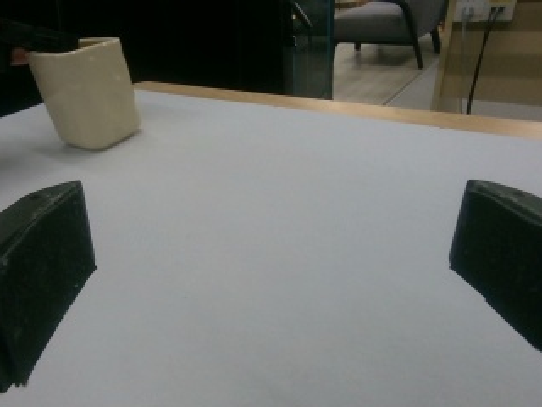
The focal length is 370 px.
which is deeper the spot at 175,104 or the spot at 390,78
[A] the spot at 390,78
[B] the spot at 175,104
=> [A] the spot at 390,78
By how much does the camera's distance to the spot at 265,51 exceed its distance to the spot at 153,207?
[A] 57.7 centimeters
[B] 123.8 centimeters
=> [B] 123.8 centimeters
What's the camera's distance to the spot at 209,234?
[A] 47.3 centimeters
[B] 15.1 centimeters
[C] 26.7 centimeters
[D] 83.6 centimeters
=> [C] 26.7 centimeters
am i right that the spot at 341,24 is further from camera than the spot at 320,143
[A] Yes
[B] No
=> [A] Yes
Estimate, in the real 3D scene, the distance from the spot at 265,51 to the spot at 320,143.
[A] 129.5 centimeters
[B] 212.7 centimeters
=> [A] 129.5 centimeters
Please estimate how far the spot at 341,24 lies from the spot at 175,104.
[A] 303.5 centimeters
[B] 525.8 centimeters
=> [A] 303.5 centimeters
